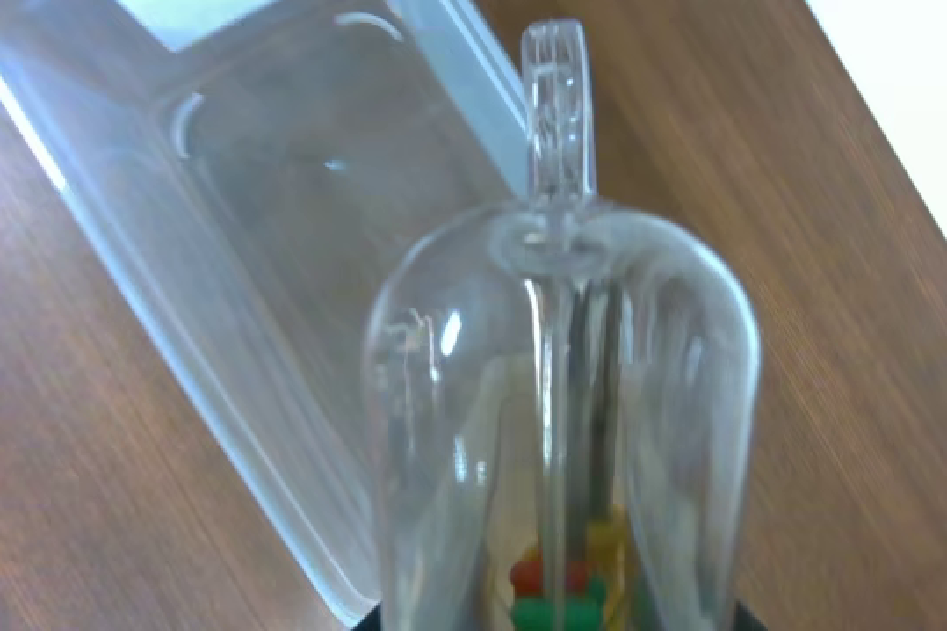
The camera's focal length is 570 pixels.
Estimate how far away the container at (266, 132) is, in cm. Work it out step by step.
True size ≈ 25.9 cm
Edge pixels: (148, 331), (518, 94)
Apparent size = √((518 − 148)² + (331 − 94)²) = 439 px
Distance = focal length × true size / apparent size = 570 × 25.9 / 439 = 33.6 cm
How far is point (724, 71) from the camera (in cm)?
37.1
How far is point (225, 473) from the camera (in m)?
0.325
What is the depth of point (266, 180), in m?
0.336
